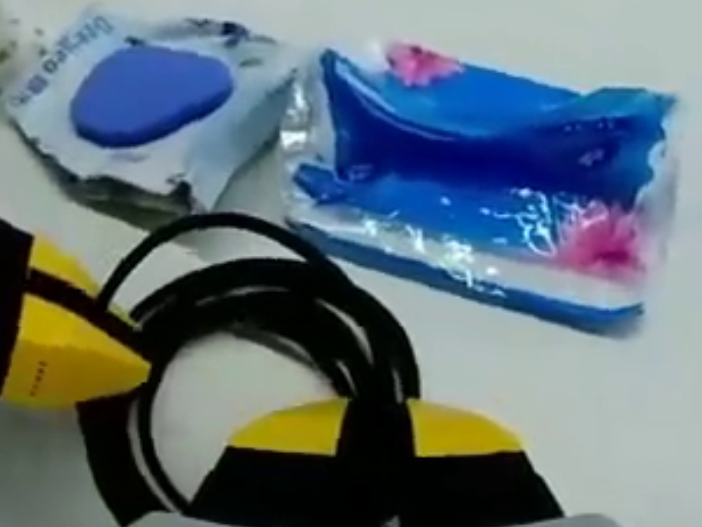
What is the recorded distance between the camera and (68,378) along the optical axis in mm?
116

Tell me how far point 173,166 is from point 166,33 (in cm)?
13.6

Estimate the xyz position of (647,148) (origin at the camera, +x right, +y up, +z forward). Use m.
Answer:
(0.096, 0.034, 0.136)

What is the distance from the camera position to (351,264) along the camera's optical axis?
0.172 meters

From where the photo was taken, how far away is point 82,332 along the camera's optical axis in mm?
122

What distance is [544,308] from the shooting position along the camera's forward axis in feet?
0.485

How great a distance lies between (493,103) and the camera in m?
0.192

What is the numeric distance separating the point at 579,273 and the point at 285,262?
0.097m

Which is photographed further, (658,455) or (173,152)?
(173,152)

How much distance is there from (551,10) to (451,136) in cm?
14.6

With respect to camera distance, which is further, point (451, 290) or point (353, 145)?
point (353, 145)

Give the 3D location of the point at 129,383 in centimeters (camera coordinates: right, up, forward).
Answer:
(-6.6, -3.8, 13.5)

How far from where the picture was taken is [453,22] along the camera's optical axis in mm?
241

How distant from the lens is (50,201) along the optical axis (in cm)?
21.4

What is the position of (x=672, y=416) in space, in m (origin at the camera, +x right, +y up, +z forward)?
(0.096, -0.051, 0.122)

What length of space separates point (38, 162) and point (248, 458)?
0.235 metres

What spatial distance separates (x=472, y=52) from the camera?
22.4cm

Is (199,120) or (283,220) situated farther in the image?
(199,120)

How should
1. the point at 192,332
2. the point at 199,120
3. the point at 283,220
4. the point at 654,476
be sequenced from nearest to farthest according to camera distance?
the point at 654,476 < the point at 192,332 < the point at 283,220 < the point at 199,120

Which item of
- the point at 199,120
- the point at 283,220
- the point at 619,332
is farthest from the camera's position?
the point at 199,120

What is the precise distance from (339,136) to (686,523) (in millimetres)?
178

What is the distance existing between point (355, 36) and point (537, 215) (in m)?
0.152

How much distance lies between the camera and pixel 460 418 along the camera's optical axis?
99 millimetres
